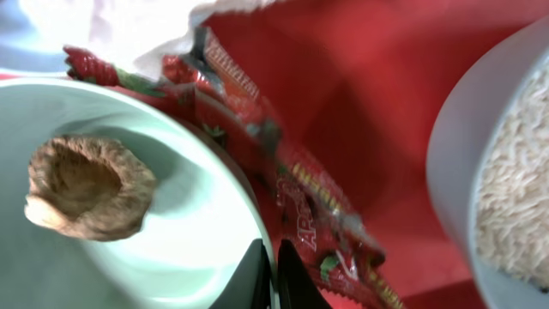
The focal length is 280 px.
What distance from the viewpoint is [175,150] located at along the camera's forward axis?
0.116 metres

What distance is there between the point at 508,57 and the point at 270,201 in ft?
0.290

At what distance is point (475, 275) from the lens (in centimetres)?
7.4

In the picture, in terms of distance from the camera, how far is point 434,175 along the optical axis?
0.333 feet

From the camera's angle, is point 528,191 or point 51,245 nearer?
point 528,191

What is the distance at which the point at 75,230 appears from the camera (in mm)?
104

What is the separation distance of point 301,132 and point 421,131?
0.049 meters

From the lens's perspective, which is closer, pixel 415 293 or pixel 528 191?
pixel 528 191

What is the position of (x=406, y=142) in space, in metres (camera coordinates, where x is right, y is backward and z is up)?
(0.054, -0.114, 0.005)

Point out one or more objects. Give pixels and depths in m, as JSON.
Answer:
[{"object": "rice", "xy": [515, 197], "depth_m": 0.101}, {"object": "mint-green bowl", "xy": [171, 232], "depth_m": 0.130}, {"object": "red snack wrapper", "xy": [292, 197], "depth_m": 0.108}, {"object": "pale blue bowl", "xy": [455, 172], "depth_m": 0.079}]

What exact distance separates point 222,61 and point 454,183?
8.6cm

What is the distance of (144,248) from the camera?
0.135 meters

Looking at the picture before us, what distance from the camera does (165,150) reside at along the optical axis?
0.384ft

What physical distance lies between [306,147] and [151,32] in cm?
7.2

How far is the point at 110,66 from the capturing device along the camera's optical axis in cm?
10.3

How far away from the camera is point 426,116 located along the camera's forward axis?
11.2 centimetres

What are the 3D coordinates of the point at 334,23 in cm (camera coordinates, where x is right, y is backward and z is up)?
(2.2, -10.4, 4.9)

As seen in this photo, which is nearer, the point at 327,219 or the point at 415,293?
the point at 327,219
